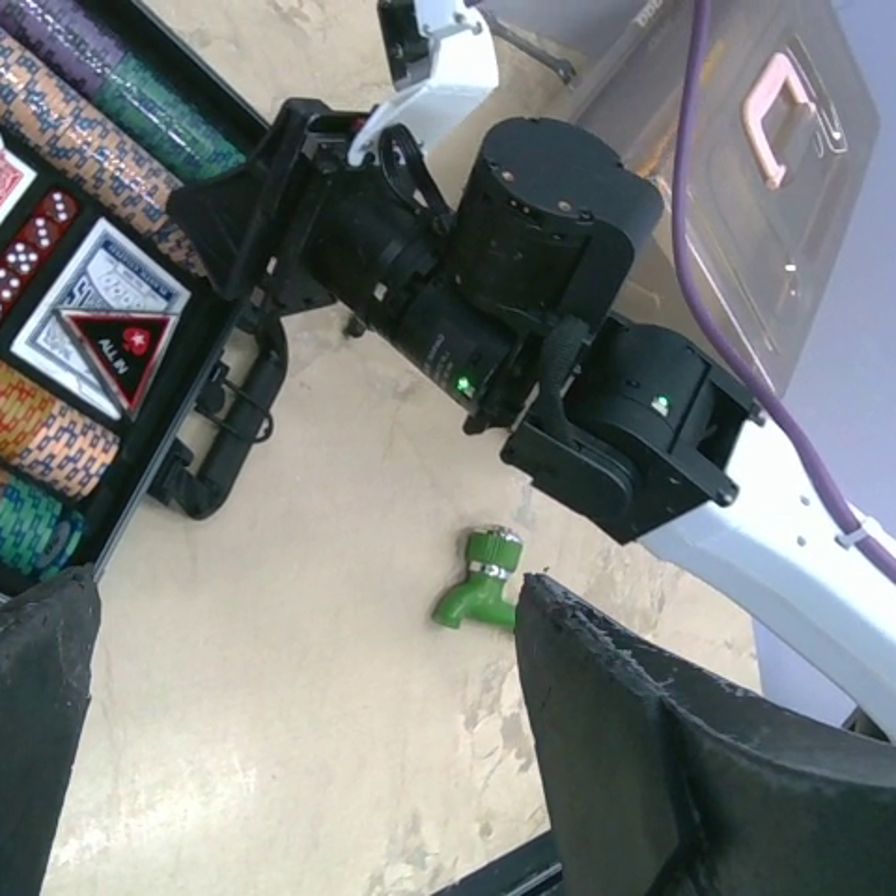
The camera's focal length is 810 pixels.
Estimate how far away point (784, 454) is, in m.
0.34
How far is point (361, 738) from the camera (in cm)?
53.1
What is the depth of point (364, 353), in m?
0.58
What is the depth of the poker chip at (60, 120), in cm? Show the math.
Real size ≈ 3.6 cm
Edge pixels: (36, 150), (80, 97)
Size in pixels = √((80 − 36)² + (150 − 97)²) = 69 px
Distance from the camera = focal length × real size ÷ size in pixels = 810 × 3.6 ÷ 69 = 42.3 cm
